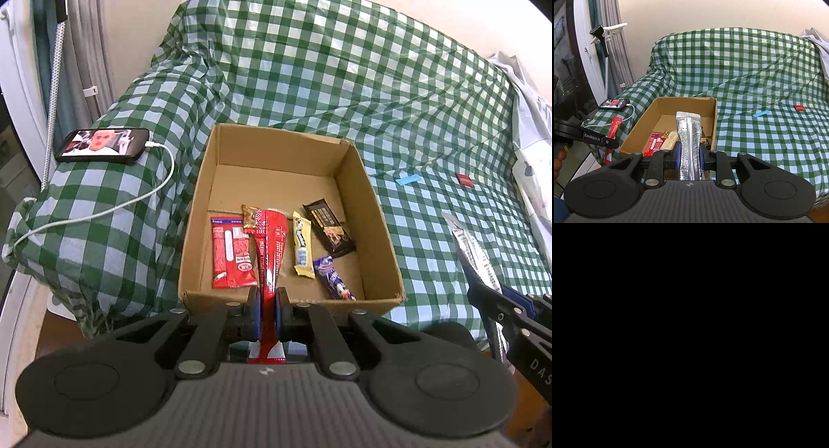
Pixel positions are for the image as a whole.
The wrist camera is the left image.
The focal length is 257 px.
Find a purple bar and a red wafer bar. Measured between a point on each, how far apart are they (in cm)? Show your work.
Purple bar: pixel (333, 277), depth: about 36.4 cm
Red wafer bar: pixel (231, 251), depth: about 38.8 cm
Gap in the image plane: about 15.6 cm
Depth gap = 38.8 - 36.4 = 2.4 cm
Total distance = sqrt(gap in the image plane^2 + depth gap^2) = sqrt(15.6^2 + 2.4^2) = 15.8 cm
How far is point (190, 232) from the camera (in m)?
0.303
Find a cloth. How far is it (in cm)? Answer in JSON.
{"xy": [345, 86], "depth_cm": 61.5}
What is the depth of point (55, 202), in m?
0.246
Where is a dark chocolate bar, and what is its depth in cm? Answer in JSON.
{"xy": [327, 227], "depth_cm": 43.5}
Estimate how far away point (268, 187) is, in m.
0.497
